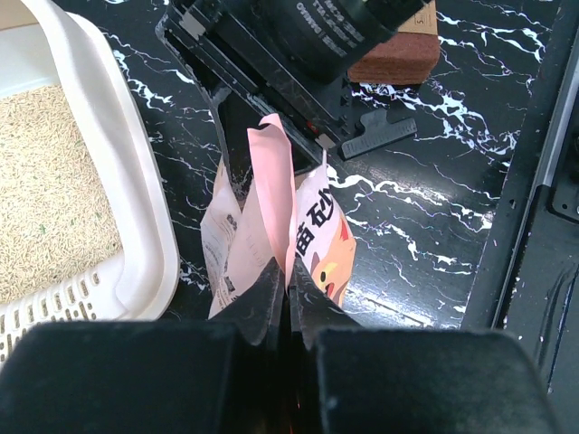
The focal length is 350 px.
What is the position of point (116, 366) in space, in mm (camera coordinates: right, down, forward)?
(-16, 13, 31)

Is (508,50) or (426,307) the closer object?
(426,307)

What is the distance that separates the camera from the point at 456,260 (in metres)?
0.405

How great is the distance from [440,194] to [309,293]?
0.369 m

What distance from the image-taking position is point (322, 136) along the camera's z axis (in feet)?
0.567

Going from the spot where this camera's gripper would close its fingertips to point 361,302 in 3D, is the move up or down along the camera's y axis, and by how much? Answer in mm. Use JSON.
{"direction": "down", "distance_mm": 72}

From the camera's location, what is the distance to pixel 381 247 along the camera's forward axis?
1.334 ft

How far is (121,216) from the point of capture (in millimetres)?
296

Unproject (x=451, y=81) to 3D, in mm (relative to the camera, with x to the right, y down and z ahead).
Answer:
(211, -182, 458)

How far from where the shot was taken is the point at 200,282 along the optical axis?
394 millimetres

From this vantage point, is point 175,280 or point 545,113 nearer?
point 175,280

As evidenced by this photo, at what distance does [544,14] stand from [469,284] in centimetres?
39.9

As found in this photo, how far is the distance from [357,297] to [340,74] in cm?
27.9

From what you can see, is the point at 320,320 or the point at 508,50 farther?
the point at 508,50

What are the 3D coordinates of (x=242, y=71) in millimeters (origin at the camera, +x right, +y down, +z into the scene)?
(-21, -65, 155)

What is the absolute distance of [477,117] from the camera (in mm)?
447

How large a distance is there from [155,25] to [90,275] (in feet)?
1.143

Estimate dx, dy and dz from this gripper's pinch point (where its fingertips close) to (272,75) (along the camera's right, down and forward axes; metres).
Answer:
(-0.006, -0.082, 0.003)

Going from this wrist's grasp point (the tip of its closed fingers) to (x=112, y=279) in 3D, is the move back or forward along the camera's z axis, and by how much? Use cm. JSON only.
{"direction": "forward", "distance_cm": 15.3}

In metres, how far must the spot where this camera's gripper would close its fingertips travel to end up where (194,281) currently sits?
0.271

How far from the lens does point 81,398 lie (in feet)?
0.097

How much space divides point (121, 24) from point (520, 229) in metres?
0.577

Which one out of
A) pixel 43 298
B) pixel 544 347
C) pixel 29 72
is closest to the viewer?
pixel 43 298

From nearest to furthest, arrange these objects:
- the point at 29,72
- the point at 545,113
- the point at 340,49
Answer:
the point at 340,49 < the point at 29,72 < the point at 545,113

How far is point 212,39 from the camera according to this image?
146 mm

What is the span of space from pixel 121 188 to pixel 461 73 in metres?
0.437

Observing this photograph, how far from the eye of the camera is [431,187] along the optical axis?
16.71 inches
